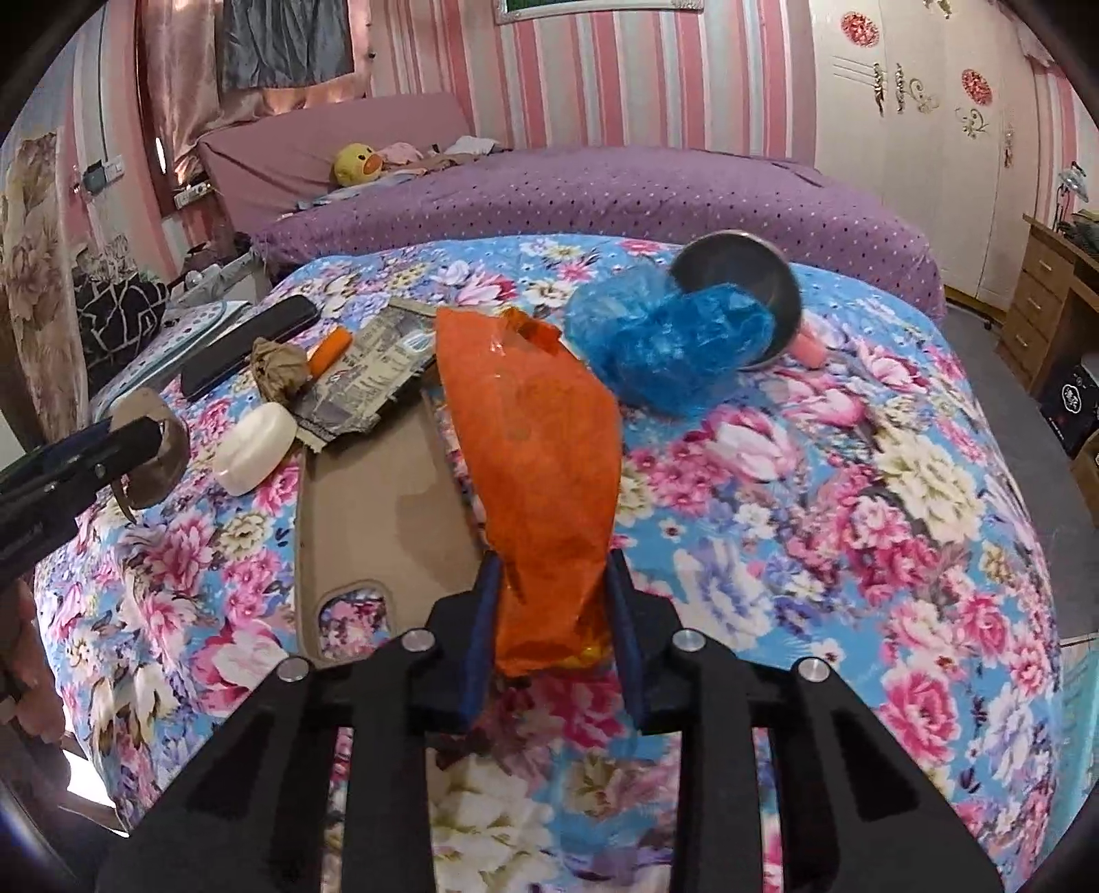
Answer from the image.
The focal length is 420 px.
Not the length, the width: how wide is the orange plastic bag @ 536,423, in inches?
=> Measured across, the orange plastic bag @ 536,423 comes to 1.8 inches.
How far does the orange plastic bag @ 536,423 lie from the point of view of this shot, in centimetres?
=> Relative to the camera, the orange plastic bag @ 536,423 sits at a depth of 12.7 centimetres.
